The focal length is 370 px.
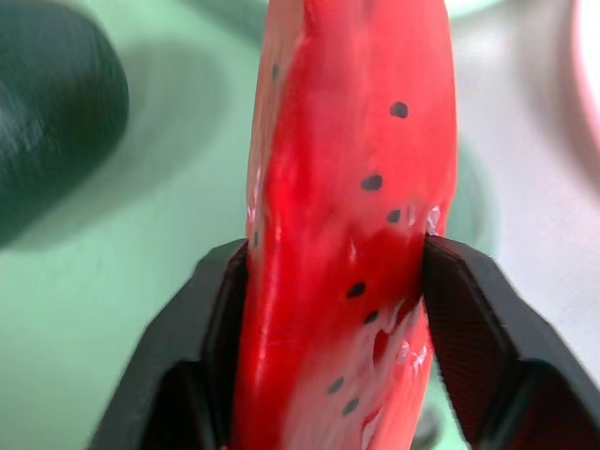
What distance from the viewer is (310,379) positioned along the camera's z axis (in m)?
0.065

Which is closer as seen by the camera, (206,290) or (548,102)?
(206,290)

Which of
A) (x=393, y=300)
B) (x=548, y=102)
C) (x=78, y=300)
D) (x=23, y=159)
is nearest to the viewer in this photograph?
(x=393, y=300)

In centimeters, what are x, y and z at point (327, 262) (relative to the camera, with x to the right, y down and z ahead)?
(0.6, 0.6, 6.4)

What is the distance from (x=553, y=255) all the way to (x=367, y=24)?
0.470 ft

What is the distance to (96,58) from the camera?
0.107 meters

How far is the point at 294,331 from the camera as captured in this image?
6.2 cm

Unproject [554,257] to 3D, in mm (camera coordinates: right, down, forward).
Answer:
(111, 14, 157)

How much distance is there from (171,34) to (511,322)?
0.163m

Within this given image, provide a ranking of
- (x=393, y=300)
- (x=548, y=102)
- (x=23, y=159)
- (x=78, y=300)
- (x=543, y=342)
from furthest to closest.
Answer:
(x=548, y=102) → (x=78, y=300) → (x=23, y=159) → (x=393, y=300) → (x=543, y=342)

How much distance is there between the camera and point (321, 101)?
61 mm

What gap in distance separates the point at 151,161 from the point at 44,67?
5.1 centimetres

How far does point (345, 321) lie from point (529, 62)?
0.167 metres

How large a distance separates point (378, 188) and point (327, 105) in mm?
19

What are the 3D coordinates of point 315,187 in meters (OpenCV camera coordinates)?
(0.003, -0.006, 0.061)

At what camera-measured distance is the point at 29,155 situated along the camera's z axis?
0.333 ft

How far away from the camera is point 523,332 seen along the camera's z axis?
0.061m

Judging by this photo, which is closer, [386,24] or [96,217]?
[386,24]

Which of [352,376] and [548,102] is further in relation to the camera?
[548,102]

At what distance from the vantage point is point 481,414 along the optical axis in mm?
65

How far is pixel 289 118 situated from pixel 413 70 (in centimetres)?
3.2

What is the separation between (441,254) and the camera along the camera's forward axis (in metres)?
0.080

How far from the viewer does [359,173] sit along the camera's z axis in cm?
6.6
